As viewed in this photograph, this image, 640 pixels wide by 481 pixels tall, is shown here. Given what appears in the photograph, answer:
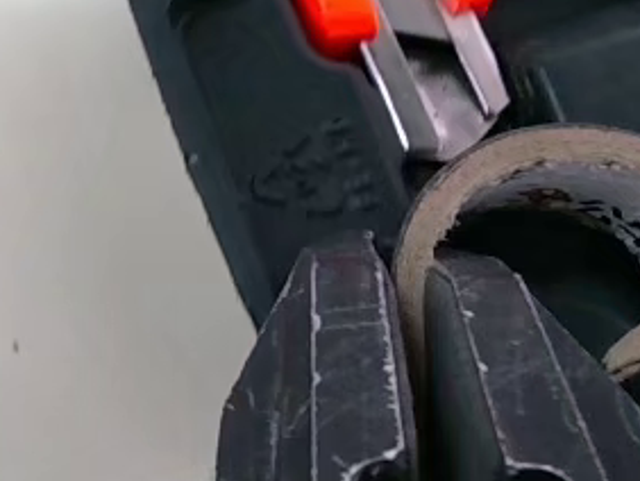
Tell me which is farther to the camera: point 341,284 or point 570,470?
point 341,284

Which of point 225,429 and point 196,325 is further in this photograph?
point 196,325

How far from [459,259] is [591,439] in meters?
0.04

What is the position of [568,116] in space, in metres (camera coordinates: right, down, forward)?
(0.034, -0.017, 0.123)

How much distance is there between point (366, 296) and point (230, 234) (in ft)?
0.11

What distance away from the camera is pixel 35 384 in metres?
0.13

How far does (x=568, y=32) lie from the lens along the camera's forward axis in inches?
5.09

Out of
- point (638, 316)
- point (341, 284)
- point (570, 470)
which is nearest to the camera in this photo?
point (570, 470)

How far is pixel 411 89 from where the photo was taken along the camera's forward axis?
125mm

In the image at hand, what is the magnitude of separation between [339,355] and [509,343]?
0.01 m

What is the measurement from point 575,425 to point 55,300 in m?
0.09

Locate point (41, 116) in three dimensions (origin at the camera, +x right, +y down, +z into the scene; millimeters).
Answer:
(-43, -19, 138)

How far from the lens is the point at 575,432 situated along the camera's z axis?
2.55 inches

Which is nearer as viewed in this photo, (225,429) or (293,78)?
(225,429)

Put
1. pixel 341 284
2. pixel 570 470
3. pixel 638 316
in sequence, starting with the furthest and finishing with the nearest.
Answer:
1. pixel 638 316
2. pixel 341 284
3. pixel 570 470

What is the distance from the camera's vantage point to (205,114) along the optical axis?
11.6 centimetres

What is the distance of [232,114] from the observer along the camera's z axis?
11.8 centimetres

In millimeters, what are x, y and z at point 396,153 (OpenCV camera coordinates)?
(10, -12, 120)

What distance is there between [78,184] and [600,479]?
96 millimetres

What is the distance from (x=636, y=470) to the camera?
62mm

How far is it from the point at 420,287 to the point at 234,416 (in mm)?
36

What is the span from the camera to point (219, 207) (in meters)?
0.11

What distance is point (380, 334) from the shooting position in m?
0.08
